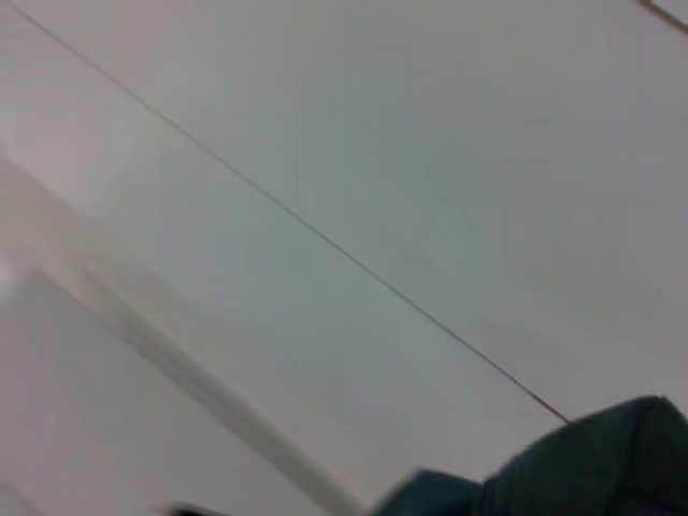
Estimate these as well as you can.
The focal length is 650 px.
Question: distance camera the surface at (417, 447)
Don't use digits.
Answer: Seventy-five centimetres.

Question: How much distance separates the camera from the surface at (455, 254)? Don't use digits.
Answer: Fifty-five centimetres.

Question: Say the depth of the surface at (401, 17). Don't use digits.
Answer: Forty-two centimetres.

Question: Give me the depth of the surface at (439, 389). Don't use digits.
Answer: Seventy centimetres.

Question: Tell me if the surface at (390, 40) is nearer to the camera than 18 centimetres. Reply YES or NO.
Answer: NO.

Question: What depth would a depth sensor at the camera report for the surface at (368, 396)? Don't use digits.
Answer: Seventy-six centimetres.

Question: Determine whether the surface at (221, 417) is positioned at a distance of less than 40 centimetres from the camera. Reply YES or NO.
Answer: NO.

